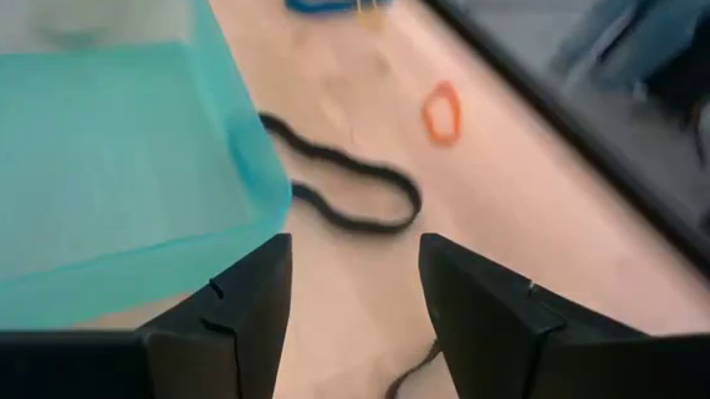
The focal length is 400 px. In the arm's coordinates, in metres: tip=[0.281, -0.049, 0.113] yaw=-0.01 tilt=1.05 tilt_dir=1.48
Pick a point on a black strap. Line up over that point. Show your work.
Black strap: pixel (361, 225)
Spot straight below the gripper: (302, 371)
Offset right in the picture ≈ 0.037 m
Offset up in the picture ≈ 0.091 m
Picture right, in the arm's axes = (cos(yaw), sin(yaw)) = (cos(-0.01), sin(-0.01)) = (1.000, -0.010)
Picture up, in the arm's axes = (-sin(yaw), cos(yaw)) = (0.010, 1.000)
Move = offset right · picture right + offset up · picture up = 0.037 · (1.000, -0.010) + 0.091 · (0.010, 1.000) = (0.038, 0.091) m
Goal = tip + move = (0.281, -0.049) + (0.038, 0.091) = (0.319, 0.042) m
Distance to move = √(0.038² + 0.091²) = 0.099 m
Lined up before the move (within 0.02 m)? 0.099 ≥ 0.02, so no
